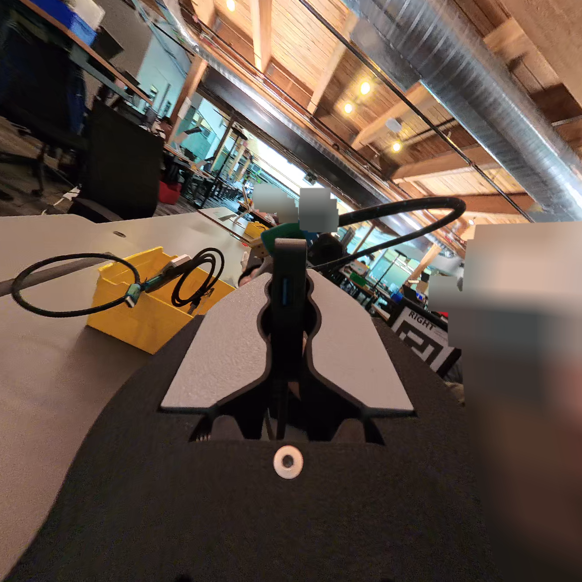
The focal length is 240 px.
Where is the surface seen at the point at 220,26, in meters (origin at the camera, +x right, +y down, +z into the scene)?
(-1.421, -5.331, 4.922)

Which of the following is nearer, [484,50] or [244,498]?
[244,498]

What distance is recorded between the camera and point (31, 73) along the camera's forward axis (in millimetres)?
1924

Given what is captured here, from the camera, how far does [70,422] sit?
0.26 metres

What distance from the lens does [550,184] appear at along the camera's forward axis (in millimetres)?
2336

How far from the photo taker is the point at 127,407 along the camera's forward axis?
6.3 cm

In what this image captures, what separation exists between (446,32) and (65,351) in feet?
9.21

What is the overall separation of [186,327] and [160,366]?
1.8 centimetres

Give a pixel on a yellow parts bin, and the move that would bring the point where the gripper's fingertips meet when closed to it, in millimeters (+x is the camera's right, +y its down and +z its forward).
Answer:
[151,315], offset (-211, 45, 227)

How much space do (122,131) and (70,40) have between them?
3.648 feet

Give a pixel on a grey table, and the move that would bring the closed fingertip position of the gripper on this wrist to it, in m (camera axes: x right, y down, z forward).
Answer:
(47, 362), offset (-0.298, 0.096, 0.156)

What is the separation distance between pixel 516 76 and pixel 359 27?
1.84 metres

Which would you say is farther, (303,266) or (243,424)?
(303,266)

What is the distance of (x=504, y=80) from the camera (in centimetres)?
191.7

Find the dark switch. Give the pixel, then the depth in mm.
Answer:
(289, 283), 99 mm

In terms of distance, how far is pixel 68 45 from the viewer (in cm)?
157.8

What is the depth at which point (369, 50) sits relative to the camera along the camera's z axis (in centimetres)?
214.0

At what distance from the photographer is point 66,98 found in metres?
2.18

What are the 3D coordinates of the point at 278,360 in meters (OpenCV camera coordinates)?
(-0.006, 0.031, 0.108)

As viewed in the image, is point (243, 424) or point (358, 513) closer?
point (358, 513)
